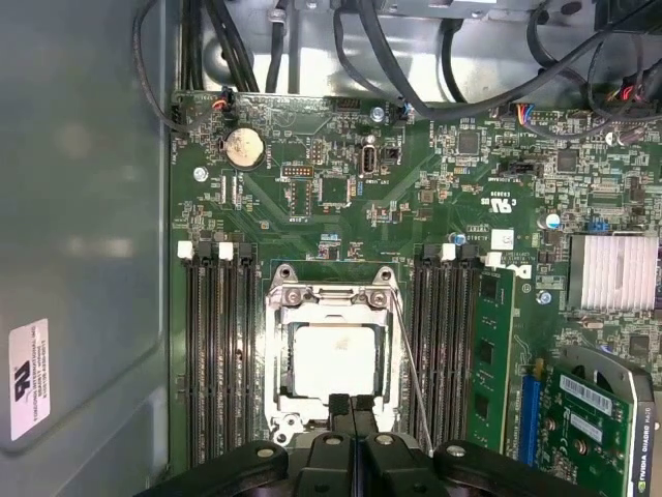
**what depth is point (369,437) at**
11.7 cm

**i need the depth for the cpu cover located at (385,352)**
22.5 cm

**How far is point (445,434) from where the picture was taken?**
23.4 cm

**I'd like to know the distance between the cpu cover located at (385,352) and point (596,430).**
10.2 cm

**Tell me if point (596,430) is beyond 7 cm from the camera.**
yes

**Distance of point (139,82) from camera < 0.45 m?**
yes

